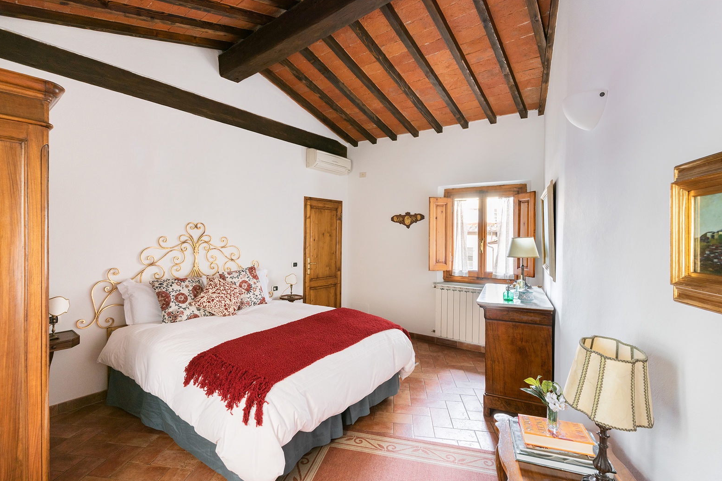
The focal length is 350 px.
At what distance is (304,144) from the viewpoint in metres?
5.09

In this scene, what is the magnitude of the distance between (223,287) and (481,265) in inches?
130

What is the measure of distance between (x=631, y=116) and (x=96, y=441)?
3.65m

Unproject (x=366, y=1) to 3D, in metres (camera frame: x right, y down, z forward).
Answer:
(0.04, -1.84, 2.68)

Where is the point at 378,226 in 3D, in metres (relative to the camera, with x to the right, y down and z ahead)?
(0.28, -0.22, 5.58)

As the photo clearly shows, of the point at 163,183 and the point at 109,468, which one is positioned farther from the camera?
the point at 163,183

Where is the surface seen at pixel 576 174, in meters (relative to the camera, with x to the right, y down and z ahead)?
(1.28, -0.40, 2.10)

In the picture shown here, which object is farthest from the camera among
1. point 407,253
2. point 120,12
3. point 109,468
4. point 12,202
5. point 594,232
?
point 407,253

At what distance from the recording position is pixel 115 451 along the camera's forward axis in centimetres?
239

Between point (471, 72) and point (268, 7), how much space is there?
214 centimetres

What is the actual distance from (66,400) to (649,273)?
400cm

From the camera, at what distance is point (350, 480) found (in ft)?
7.05

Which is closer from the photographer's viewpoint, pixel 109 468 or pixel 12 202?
pixel 12 202

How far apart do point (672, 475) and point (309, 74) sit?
4648 millimetres

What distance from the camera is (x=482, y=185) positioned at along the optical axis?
4726mm

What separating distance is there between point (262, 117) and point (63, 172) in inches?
89.6

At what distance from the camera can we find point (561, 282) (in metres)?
2.51

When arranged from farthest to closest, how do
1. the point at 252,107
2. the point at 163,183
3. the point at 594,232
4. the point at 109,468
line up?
the point at 252,107
the point at 163,183
the point at 109,468
the point at 594,232

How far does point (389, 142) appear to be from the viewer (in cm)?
545

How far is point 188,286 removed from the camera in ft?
11.1

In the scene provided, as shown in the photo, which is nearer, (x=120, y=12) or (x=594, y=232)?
(x=594, y=232)

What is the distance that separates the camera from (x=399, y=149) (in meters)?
5.35

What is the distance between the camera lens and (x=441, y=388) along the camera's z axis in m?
3.48
